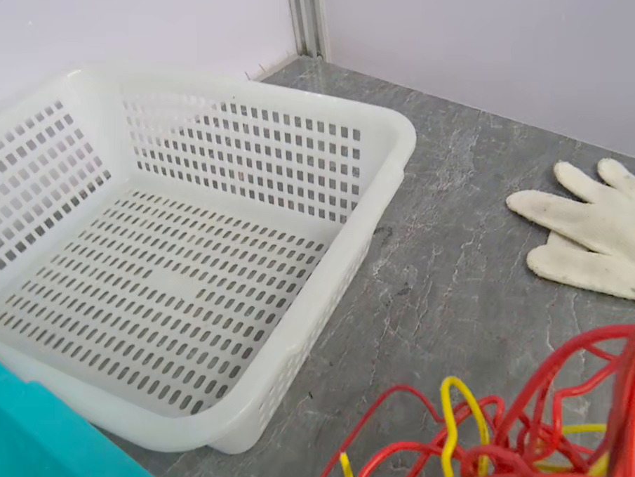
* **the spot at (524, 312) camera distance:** 33.8 centimetres
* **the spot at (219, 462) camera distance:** 29.4 centimetres
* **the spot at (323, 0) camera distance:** 69.6 centimetres
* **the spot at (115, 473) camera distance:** 18.2 centimetres
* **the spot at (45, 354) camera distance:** 37.0 centimetres
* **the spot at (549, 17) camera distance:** 50.7 centimetres
